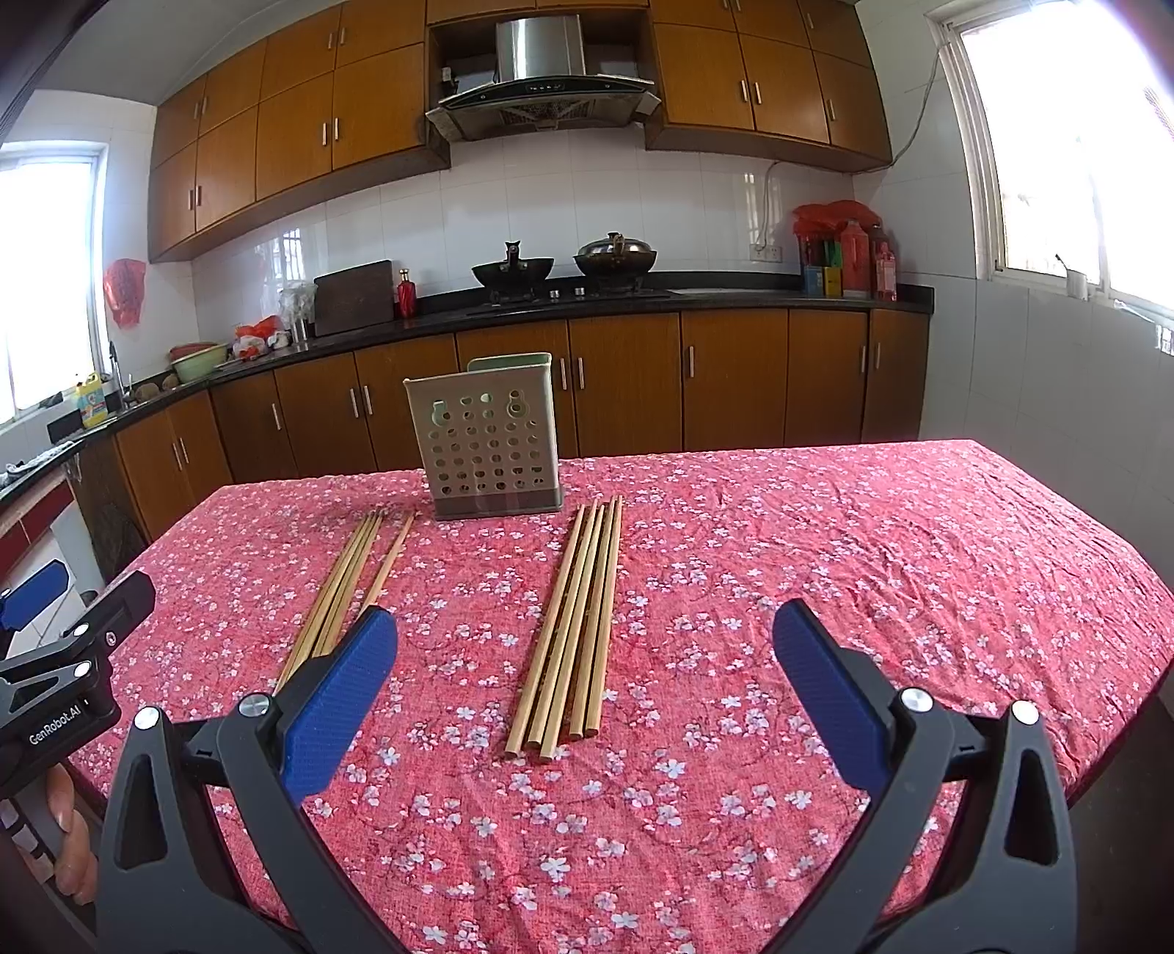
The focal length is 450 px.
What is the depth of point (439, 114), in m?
1.223
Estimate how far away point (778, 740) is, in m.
0.190
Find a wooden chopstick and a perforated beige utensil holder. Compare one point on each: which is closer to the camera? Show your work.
Wooden chopstick: at (523, 710), depth ~ 22.1 cm
Perforated beige utensil holder: at (483, 422), depth ~ 39.3 cm
Comparison: 22.1 < 39.3
Closer: wooden chopstick
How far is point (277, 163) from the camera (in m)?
1.209
